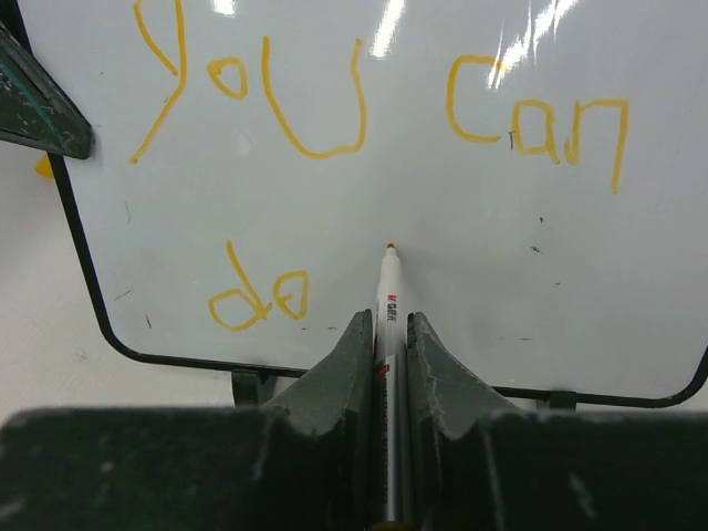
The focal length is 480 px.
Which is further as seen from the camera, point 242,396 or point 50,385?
point 50,385

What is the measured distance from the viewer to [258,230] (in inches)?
8.69

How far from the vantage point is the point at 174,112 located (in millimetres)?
201

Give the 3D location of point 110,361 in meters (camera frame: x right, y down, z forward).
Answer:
(-0.138, 0.054, 0.283)

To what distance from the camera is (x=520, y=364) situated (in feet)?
0.758

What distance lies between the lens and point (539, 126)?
17.9 cm

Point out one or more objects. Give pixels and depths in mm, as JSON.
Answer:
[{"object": "white marker", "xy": [388, 293], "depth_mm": 159}]

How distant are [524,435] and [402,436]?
6.9 centimetres

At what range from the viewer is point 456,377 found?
0.297ft

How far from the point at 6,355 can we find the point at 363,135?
0.245 meters

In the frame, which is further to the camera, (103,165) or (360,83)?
(103,165)

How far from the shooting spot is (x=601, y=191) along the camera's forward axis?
18.6 centimetres

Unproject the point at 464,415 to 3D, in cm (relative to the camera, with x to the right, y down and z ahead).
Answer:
(1.7, 2.3, 7.1)

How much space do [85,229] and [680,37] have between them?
260 mm

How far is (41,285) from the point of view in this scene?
30.5cm

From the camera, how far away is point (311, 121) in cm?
19.3

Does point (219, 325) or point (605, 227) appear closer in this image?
point (605, 227)

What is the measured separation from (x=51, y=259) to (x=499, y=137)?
0.280m
